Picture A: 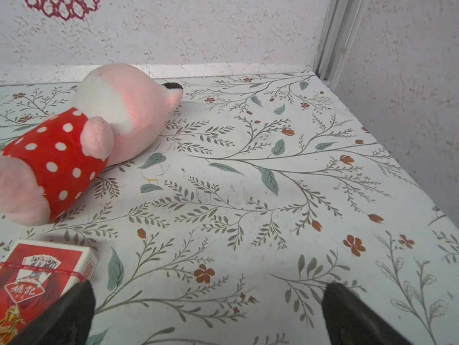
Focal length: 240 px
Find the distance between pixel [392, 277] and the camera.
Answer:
approx. 0.198 meters
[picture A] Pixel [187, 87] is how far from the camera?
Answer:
approx. 0.387 meters
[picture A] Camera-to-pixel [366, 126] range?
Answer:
approx. 0.412 meters
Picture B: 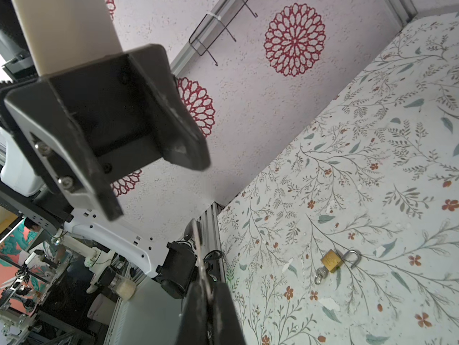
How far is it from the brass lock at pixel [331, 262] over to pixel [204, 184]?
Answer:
approx. 0.488 meters
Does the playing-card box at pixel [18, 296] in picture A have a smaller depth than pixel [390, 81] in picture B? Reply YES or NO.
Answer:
YES
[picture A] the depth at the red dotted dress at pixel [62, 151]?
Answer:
approx. 0.182 meters
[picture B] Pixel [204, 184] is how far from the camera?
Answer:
approx. 0.800 meters
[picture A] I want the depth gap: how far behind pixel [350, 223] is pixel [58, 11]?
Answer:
approx. 0.129 meters
